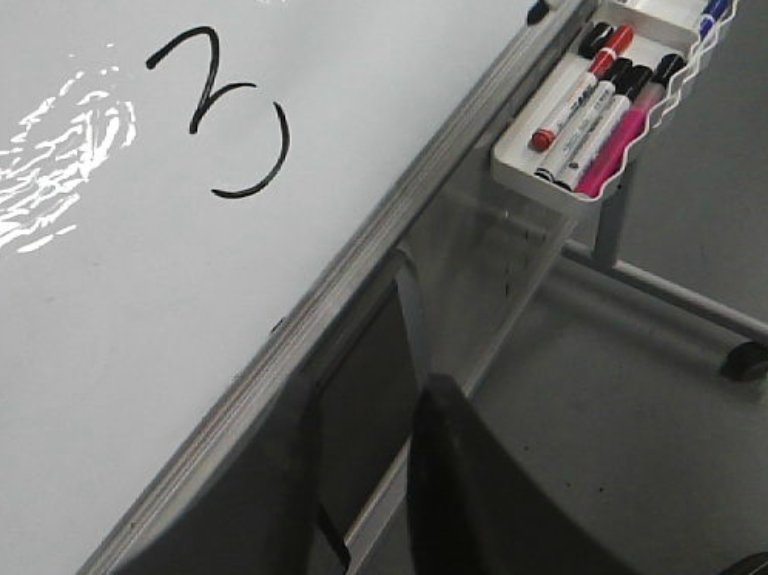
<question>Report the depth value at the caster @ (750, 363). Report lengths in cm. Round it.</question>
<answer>Approx. 112cm.</answer>
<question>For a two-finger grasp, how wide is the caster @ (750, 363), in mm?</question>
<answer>Approx. 71mm.</answer>
